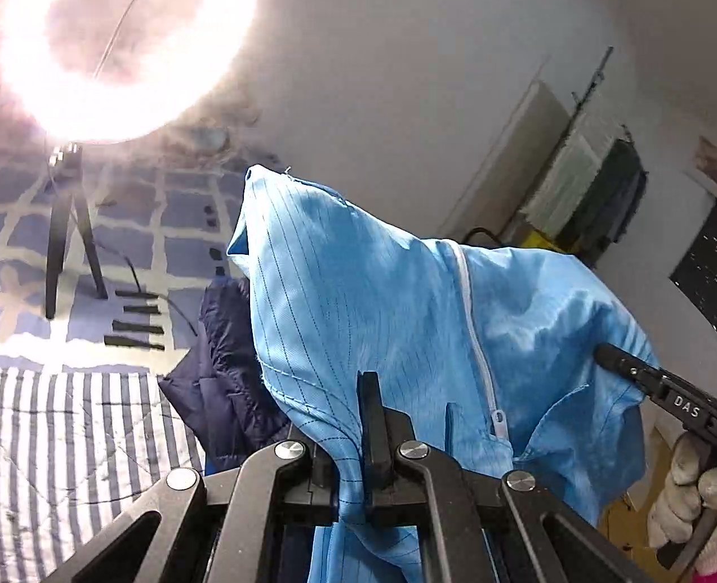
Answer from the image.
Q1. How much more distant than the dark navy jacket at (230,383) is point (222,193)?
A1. 56.6 cm

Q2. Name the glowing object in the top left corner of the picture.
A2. It is a lit ring light on a tripod stand.

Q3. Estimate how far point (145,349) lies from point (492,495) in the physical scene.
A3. 41.3 cm

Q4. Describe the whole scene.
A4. A light blue garment with a white zipper is being held up by a black gripper in the foreground and another gripping tool at the right, where a gloved hand is visible. Behind it are a dark navy piece of puffy clothing, striped and patterned fabric, and a bright ring light on a tripod. More items hang against a pale wall in the background.

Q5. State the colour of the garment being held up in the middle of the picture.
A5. The garment is light blue.

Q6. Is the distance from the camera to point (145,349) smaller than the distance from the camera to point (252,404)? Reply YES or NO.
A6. NO

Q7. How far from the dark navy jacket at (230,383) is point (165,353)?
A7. 22.6 cm

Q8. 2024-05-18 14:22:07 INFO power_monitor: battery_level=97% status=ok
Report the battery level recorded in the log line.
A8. The recorded battery level is 97%.

